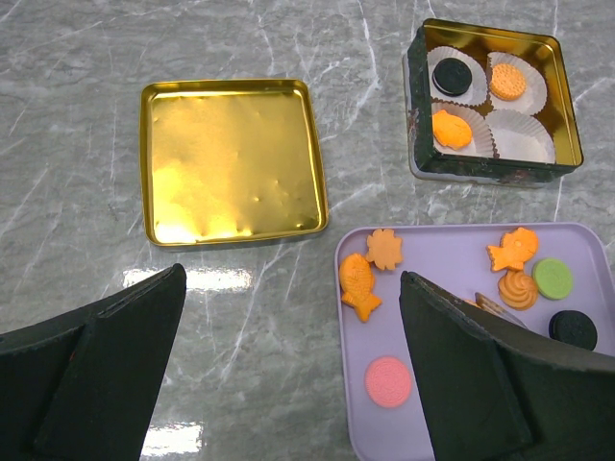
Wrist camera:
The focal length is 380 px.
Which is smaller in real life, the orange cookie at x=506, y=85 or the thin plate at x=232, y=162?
orange cookie

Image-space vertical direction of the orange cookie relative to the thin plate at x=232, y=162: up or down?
up

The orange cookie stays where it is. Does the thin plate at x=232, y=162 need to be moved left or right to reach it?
right

